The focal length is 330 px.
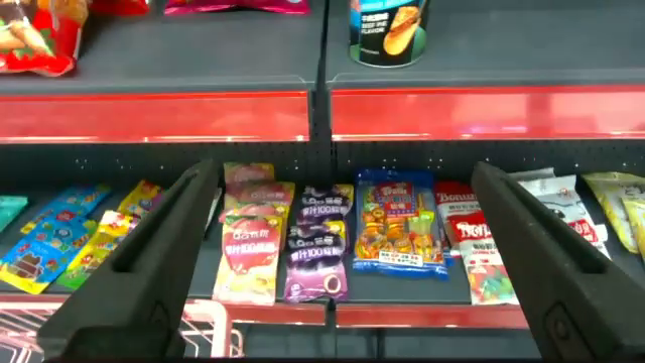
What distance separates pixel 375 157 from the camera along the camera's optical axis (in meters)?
0.691

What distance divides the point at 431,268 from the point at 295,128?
1.335 feet

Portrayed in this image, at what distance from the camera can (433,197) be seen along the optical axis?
0.652 meters

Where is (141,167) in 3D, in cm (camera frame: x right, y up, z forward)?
(-40.9, 4.4, 72.8)

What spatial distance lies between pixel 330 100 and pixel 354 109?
2.0 cm

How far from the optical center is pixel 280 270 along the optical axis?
23.04 inches

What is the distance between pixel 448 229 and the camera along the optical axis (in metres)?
0.608

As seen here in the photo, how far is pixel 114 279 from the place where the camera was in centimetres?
7.4

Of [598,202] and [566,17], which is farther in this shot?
[598,202]

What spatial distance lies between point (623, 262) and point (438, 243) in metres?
0.331

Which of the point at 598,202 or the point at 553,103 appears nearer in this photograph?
the point at 553,103

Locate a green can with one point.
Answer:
(388, 36)

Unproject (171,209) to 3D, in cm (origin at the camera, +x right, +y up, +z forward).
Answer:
(-4.5, -0.7, 9.6)

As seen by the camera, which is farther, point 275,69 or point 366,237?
point 366,237

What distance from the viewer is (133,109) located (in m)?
0.263

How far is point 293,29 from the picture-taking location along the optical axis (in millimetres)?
326

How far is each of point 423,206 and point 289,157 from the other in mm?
292

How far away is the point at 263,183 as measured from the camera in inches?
28.54
